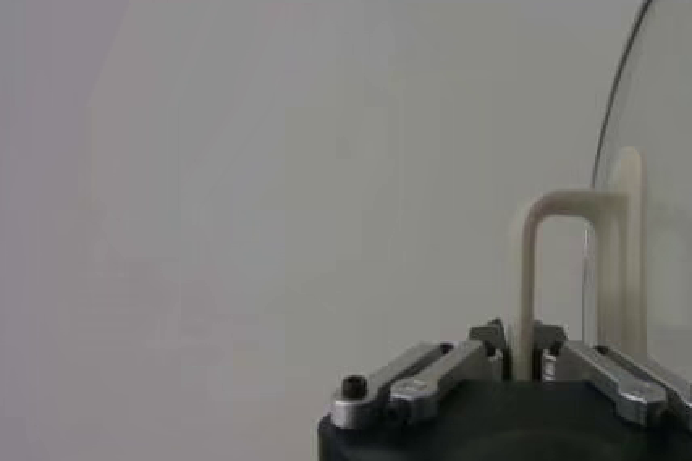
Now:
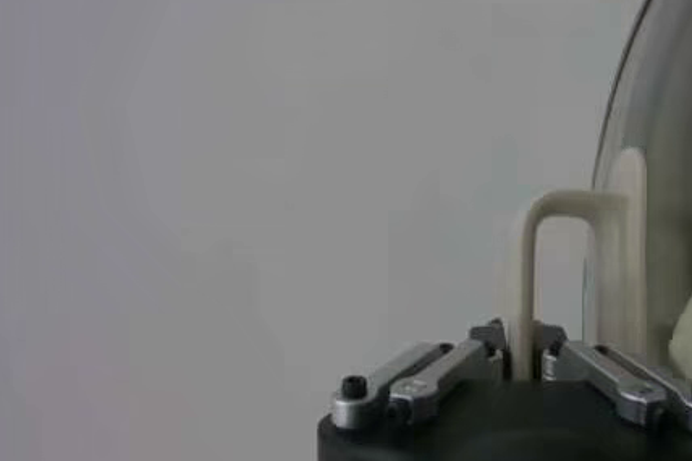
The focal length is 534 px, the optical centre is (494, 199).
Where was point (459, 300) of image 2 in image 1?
[556, 10]
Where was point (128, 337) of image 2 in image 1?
[282, 44]
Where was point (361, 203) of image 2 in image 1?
out of view
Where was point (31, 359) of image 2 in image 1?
[210, 62]
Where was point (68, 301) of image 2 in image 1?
[233, 17]
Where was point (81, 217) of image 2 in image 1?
out of view
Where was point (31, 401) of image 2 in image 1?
[214, 93]
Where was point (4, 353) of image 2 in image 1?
[189, 57]
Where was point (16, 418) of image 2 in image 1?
[205, 104]
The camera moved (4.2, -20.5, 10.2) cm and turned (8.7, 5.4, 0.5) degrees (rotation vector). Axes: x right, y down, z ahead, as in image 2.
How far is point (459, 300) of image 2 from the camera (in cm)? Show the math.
Same point in image 1: (556, 10)
Lens distortion: small
With the camera's turn undone = (556, 10) rotated by (-8.7, -5.4, -0.5) degrees = (503, 98)
Parallax in y = 98 - 300 = -202 px
Pixels from centre = 98 - 199 = -101 px
Depth = (focal length * move down - pixels from centre * move ahead) / parallax = (534 * (-20.5) - (-101) * 10.2) / (-202) = (-10947 - (-1030.2)) / (-202) = -9916.8 / (-202) = 49.1 cm
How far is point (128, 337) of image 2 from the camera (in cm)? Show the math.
Same point in image 1: (282, 44)
Lens distortion: small
With the camera's turn undone = (282, 44) rotated by (-8.7, -5.4, -0.5) degrees = (228, 126)
Parallax in y = 126 - 337 = -211 px
Pixels from centre = 126 - 199 = -73 px
Depth = (focal length * move down - pixels from centre * move ahead) / parallax = (534 * (-20.5) - (-73) * 10.2) / (-211) = (-10947 - (-744.6)) / (-211) = -10202.4 / (-211) = 48.4 cm
